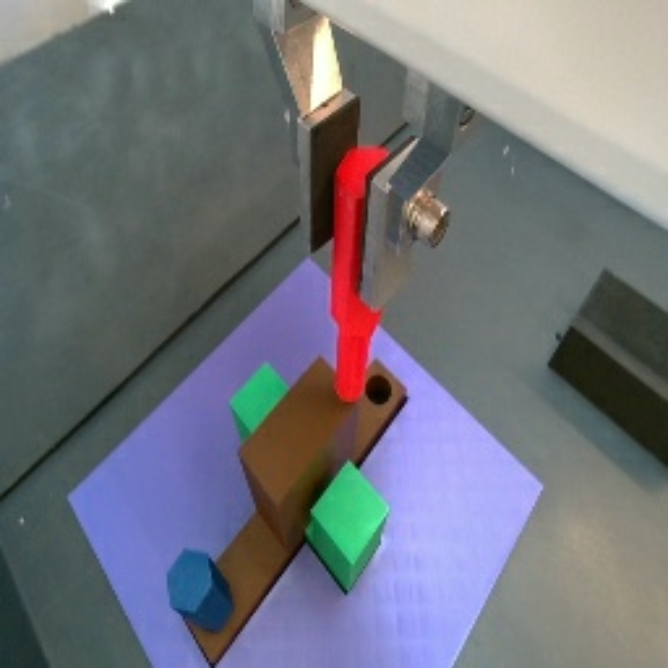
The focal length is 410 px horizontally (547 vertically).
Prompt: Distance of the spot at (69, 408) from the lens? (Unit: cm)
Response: About 34.5 cm from the camera.

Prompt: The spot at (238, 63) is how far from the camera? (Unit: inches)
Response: 16.3 in or so.

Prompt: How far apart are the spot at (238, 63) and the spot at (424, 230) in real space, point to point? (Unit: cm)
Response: It comes to 37.6 cm.

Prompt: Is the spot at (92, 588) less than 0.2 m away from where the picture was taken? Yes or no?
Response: No.

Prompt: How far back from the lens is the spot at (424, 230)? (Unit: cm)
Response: It's 10.8 cm away.

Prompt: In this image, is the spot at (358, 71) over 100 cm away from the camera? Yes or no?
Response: No.

